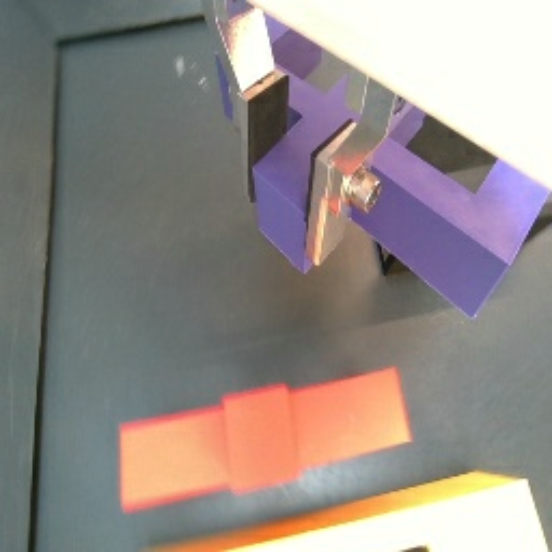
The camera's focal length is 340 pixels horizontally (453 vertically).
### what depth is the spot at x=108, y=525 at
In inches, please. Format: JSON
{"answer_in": 9.2}

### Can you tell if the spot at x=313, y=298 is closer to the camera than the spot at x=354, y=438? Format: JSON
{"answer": false}

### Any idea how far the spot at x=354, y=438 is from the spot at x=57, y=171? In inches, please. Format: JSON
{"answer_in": 12.0}

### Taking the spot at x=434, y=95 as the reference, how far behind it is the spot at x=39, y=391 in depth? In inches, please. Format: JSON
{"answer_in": 7.5}

